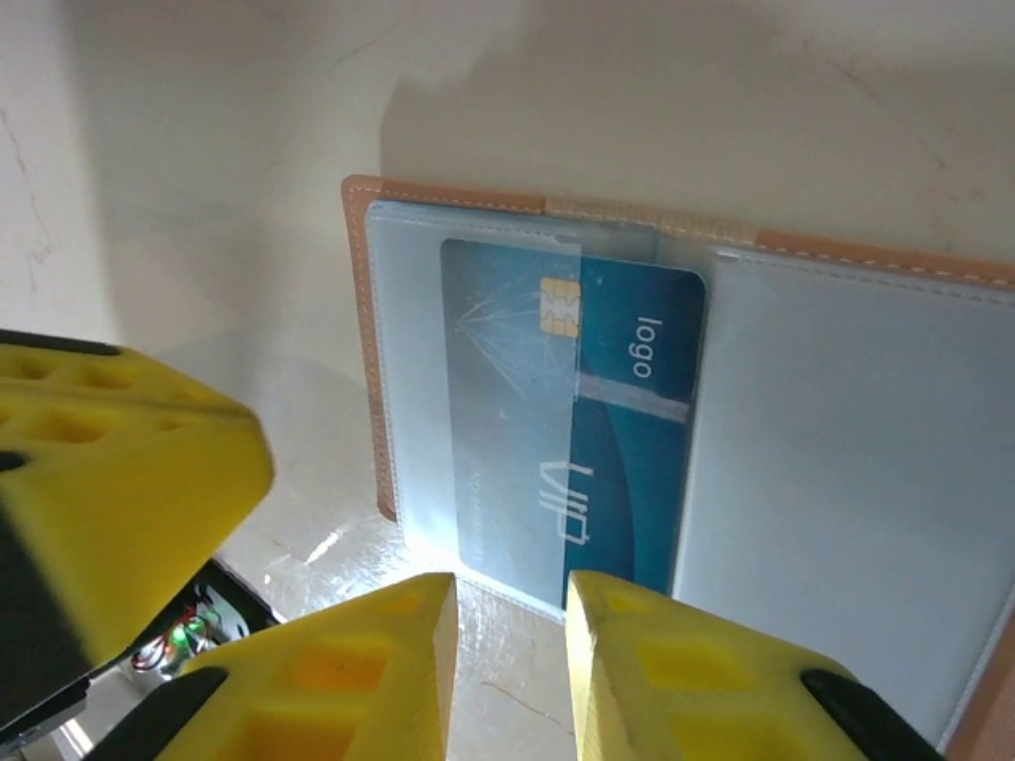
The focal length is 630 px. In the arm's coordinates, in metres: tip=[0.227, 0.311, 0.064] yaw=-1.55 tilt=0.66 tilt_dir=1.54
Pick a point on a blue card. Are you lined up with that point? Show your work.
Blue card: at (611, 436)
Spot straight below the gripper: (632, 489)
Gap right in the image: about -0.005 m
Gap up in the image: about 0.009 m
Image right, in the arm's axes = (cos(yaw), sin(yaw)) = (cos(-1.55), sin(-1.55)) = (0.021, -1.000)
Image up, in the arm's axes = (-sin(yaw), cos(yaw)) = (1.000, 0.021)
Move = gap right * image right + gap up * image up = -0.005 * (0.021, -1.000) + 0.009 * (1.000, 0.021) = (0.009, 0.005) m
Goal = tip + move = (0.227, 0.311) + (0.009, 0.005) = (0.236, 0.316) m
Length of the move = sqrt(0.009^2 + 0.005^2) = 0.010 m
Lined up (within 0.02 m)? 0.010 < 0.02, so yes
